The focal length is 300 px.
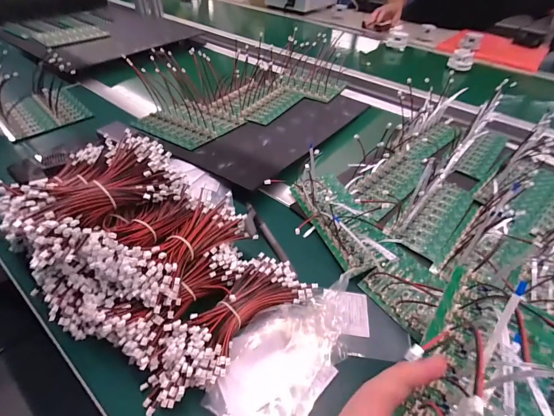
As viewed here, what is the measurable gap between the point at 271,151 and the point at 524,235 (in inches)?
17.05

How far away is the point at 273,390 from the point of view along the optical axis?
0.295 metres

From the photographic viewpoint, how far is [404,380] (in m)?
0.196

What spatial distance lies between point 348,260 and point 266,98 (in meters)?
0.496

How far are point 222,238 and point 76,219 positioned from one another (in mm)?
155

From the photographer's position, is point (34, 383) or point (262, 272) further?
point (34, 383)

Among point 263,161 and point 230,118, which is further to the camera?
point 230,118

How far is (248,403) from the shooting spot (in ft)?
0.935

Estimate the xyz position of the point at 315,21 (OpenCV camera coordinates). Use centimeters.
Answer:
(18.0, -86.6, 139.3)

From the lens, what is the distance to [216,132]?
1.990 ft

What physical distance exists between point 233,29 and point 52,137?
5.949 ft

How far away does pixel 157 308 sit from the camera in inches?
11.93

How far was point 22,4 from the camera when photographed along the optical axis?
116.0 centimetres

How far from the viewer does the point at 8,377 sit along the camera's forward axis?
89.5 cm

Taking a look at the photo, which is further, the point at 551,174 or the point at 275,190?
the point at 551,174

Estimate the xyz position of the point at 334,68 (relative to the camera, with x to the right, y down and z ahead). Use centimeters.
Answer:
(15.5, -37.8, 80.9)

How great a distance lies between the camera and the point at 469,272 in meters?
0.270

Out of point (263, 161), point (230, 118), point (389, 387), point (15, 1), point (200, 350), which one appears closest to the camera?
point (389, 387)

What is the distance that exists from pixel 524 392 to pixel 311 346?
0.182m

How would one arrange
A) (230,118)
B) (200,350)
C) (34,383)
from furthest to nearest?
(34,383)
(230,118)
(200,350)

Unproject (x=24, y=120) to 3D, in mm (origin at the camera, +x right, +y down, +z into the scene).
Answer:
(-549, -190, 650)

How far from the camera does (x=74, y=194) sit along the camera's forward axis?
32.1 centimetres

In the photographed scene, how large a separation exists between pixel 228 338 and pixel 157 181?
0.664 feet
